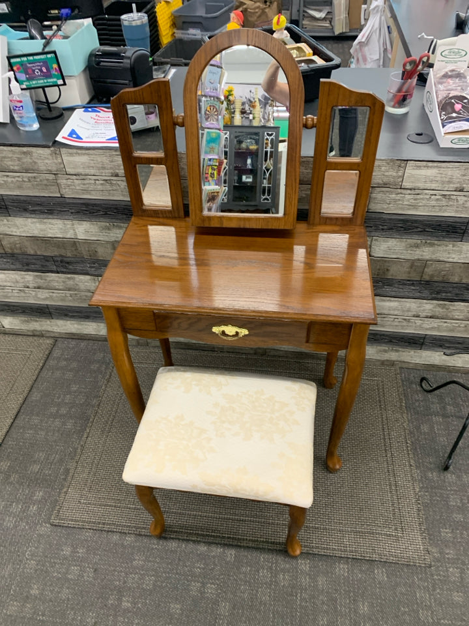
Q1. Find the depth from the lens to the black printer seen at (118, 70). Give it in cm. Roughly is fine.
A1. 211 centimeters

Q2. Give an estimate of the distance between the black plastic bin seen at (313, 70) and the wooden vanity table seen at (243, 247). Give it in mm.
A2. 580 millimeters

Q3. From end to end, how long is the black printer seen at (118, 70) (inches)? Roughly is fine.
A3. 8 inches

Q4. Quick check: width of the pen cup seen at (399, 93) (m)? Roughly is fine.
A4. 0.07 meters

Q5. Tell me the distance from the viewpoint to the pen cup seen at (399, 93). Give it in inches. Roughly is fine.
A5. 78 inches

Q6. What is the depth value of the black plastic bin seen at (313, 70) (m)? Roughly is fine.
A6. 1.97 meters

